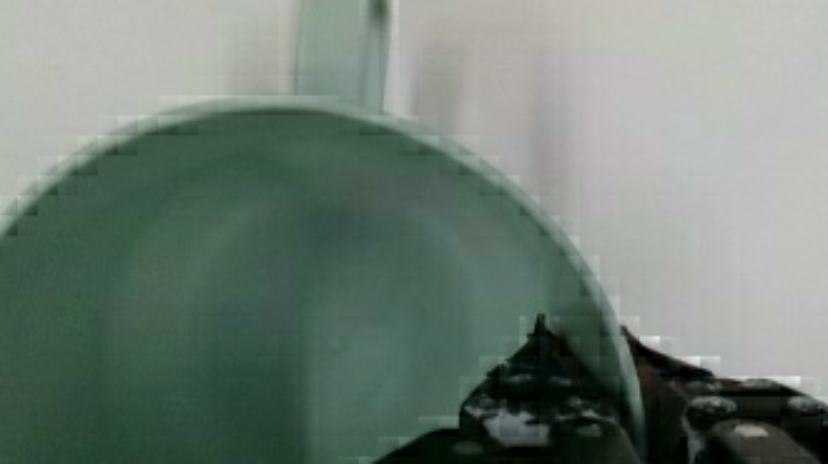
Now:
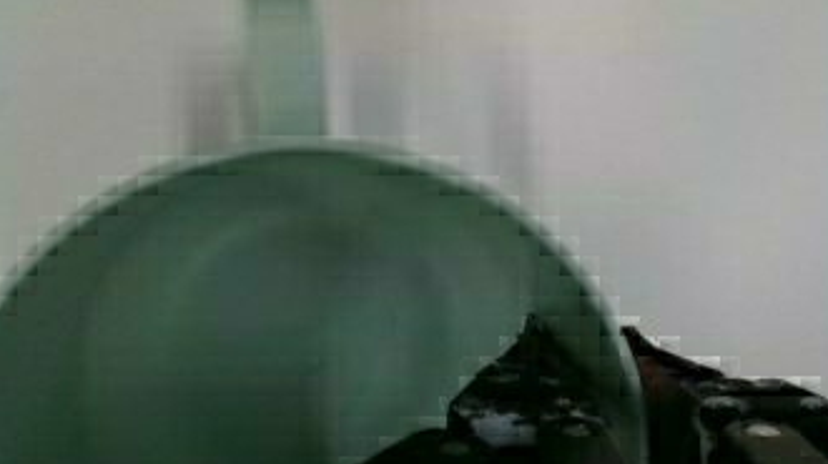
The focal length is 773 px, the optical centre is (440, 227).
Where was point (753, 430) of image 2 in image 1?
on the gripper
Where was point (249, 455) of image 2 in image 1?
out of view
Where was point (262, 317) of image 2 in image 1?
out of view
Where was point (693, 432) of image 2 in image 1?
on the gripper
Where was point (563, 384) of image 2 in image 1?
on the gripper
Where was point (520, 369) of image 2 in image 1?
on the gripper
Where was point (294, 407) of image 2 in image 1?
out of view
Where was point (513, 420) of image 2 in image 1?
on the gripper
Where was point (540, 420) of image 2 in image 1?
on the gripper
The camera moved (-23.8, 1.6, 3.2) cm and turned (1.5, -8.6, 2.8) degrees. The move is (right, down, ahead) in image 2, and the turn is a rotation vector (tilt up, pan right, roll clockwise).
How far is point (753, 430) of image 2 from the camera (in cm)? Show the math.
In image 1: it moves with the camera, so can't triangulate
Depth by eye ≈ 11.9 cm
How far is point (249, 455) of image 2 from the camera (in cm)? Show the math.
In image 1: out of view, so can't triangulate
Depth by eye ≈ 20.7 cm
